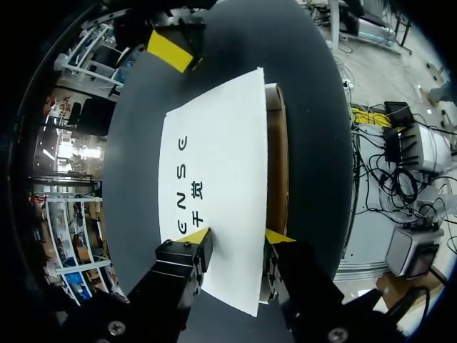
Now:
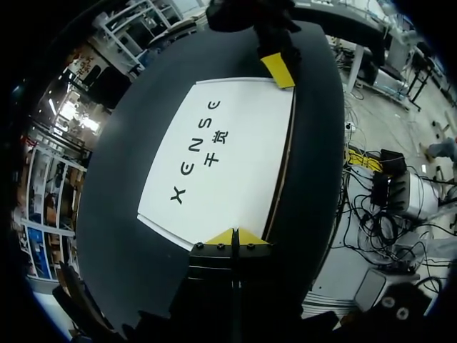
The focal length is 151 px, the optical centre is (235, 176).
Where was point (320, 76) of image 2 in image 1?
[307, 59]
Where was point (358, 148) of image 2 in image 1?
[361, 105]
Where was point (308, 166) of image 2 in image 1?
[314, 189]
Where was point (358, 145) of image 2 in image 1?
[360, 102]
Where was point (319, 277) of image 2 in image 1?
[349, 245]
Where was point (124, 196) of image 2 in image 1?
[146, 236]
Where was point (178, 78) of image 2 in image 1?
[153, 101]
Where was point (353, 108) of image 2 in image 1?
[344, 63]
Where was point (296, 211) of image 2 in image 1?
[306, 237]
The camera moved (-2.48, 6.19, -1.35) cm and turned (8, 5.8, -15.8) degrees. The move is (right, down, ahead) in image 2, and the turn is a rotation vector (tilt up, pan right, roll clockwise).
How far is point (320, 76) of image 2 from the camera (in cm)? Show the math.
In image 1: (307, 59)
Lens distortion: too large to triangulate
Depth ~ 17.7 cm
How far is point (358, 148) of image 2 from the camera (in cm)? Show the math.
In image 1: (361, 105)
Lens distortion: too large to triangulate
Depth ~ 76.1 cm
